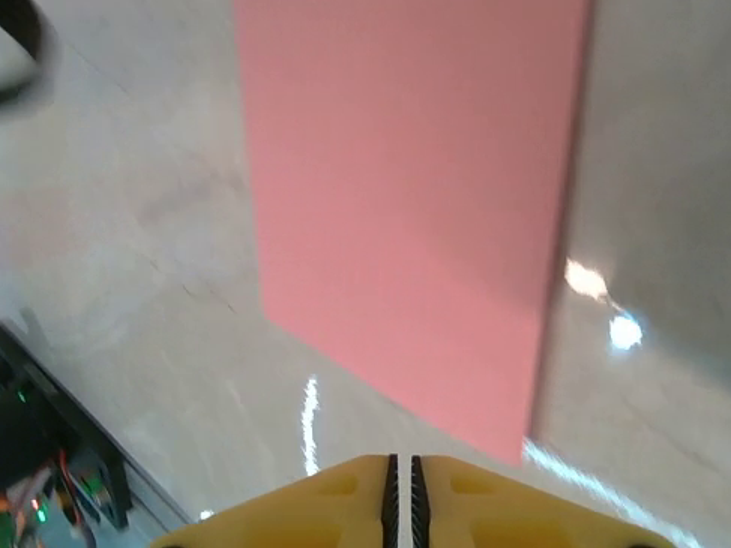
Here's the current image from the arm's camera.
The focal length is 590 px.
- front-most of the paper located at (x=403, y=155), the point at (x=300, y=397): The paper located at (x=403, y=155)
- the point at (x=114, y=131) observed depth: 21.8 cm
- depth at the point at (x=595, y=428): 11.7 cm
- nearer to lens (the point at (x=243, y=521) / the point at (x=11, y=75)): The point at (x=243, y=521)
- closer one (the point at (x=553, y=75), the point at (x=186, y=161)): The point at (x=553, y=75)
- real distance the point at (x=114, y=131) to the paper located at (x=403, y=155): 13.8 cm
